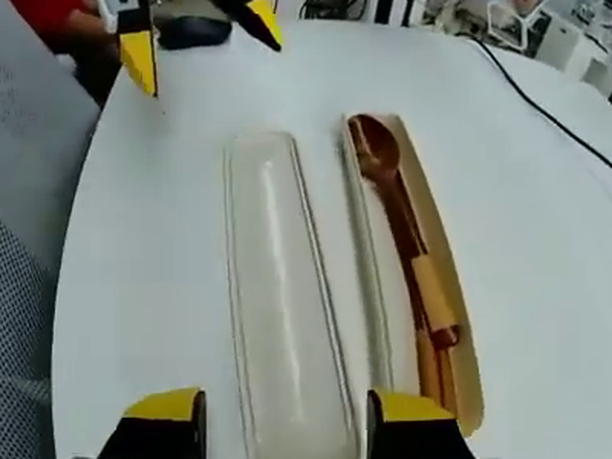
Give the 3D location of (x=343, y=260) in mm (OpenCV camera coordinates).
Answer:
(23, 19, 199)

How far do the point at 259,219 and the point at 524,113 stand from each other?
1.309 ft

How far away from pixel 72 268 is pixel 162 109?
0.18m

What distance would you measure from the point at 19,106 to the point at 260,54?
0.28m

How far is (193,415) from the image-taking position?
82 millimetres

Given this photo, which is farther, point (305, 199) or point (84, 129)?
point (84, 129)

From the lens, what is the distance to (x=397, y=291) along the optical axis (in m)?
0.19

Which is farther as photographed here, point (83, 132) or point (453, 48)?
point (453, 48)

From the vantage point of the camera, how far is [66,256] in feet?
0.59

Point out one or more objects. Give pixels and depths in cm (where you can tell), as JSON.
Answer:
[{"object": "black cable", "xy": [586, 143]}, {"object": "open tan cutlery case", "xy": [456, 306], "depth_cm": 16.4}, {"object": "brown wooden spoon", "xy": [387, 179], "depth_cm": 22.5}]

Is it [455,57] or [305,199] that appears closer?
[305,199]

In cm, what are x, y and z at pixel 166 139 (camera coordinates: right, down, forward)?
(-11.8, -7.8, 25.1)

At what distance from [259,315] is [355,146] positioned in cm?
14.4

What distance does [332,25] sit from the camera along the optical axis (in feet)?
1.42

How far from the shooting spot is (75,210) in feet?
0.66

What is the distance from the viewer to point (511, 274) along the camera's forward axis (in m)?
0.20

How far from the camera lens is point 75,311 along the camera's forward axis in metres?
0.16

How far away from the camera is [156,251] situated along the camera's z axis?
0.623ft
